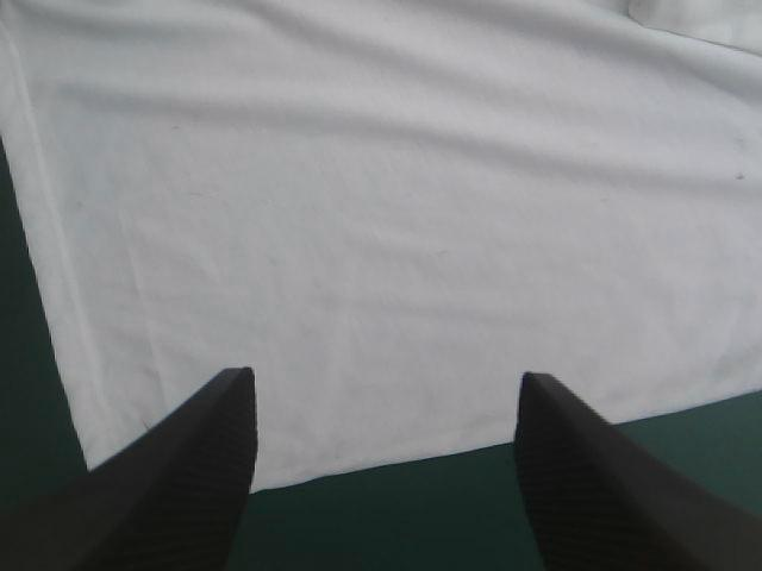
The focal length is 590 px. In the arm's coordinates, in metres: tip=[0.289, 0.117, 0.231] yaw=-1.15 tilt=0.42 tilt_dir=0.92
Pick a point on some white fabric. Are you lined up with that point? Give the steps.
White fabric: at (398, 205)
Going straight down, the gripper lands at: (449, 330)
Offset right in the image ≈ -0.025 m
Offset up in the image ≈ 0.057 m
Image right, in the arm's axes = (cos(yaw), sin(yaw)) = (cos(-1.15), sin(-1.15)) = (0.408, -0.913)
Image up, in the arm's axes = (-sin(yaw), cos(yaw)) = (0.913, 0.408)
Move = offset right · image right + offset up · image up = -0.025 · (0.408, -0.913) + 0.057 · (0.913, 0.408) = (0.042, 0.046) m
New position = tip + move = (0.289, 0.117) + (0.042, 0.046) = (0.331, 0.163) m
Distance to move = √(0.042² + 0.046²) = 0.062 m
Lined up (within 0.02 m)? 0.062 ≥ 0.02, so no
